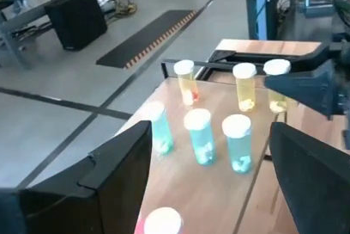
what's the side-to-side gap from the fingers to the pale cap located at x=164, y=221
Left by 3 cm.
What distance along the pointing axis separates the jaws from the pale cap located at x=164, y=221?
6 cm.
